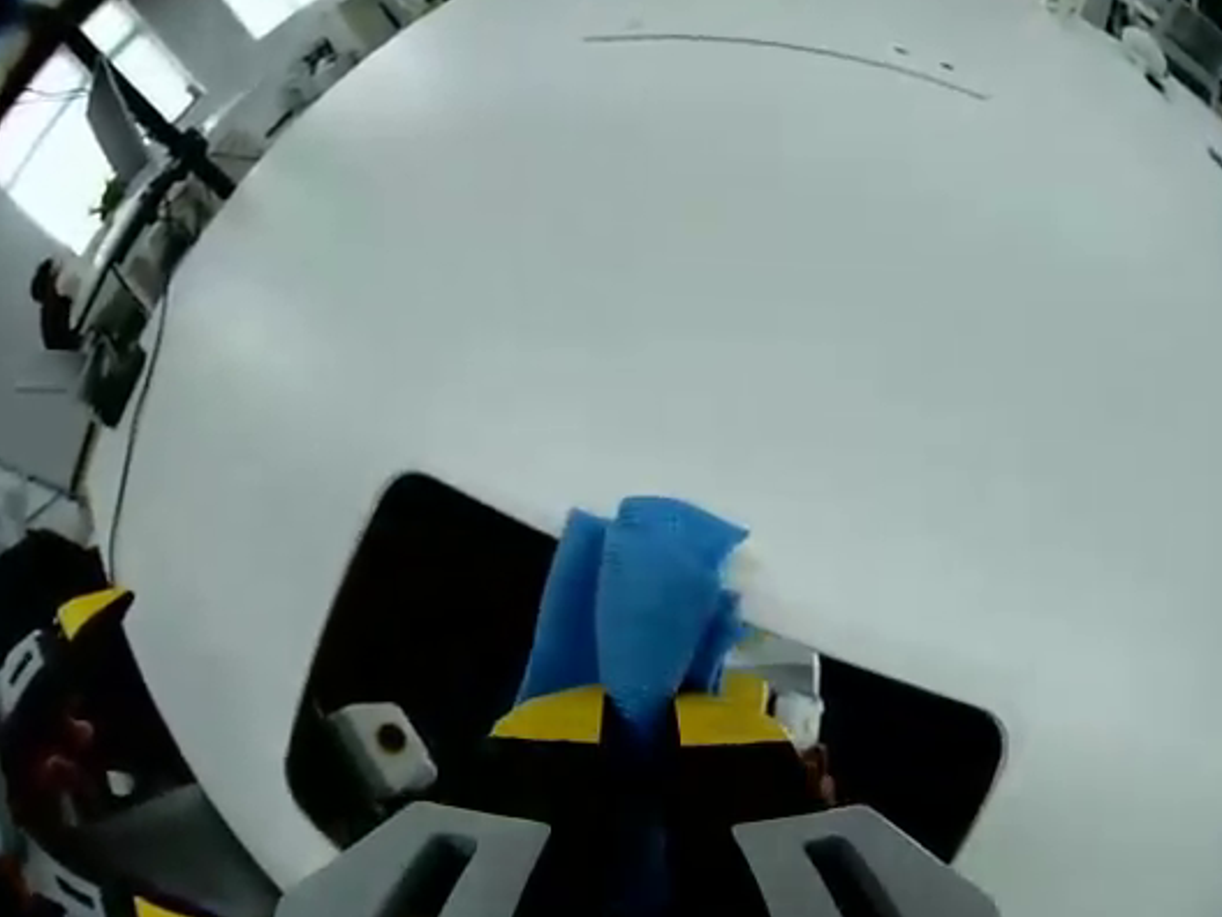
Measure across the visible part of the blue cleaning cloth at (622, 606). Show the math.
True size ≈ 5.1 cm
Opposite edges: (544, 587), (740, 636)
Apparent size = √((740 - 544)² + (636 - 587)²) = 202 px
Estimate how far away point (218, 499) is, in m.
0.21
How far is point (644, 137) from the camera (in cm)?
20.9
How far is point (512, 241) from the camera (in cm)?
20.3
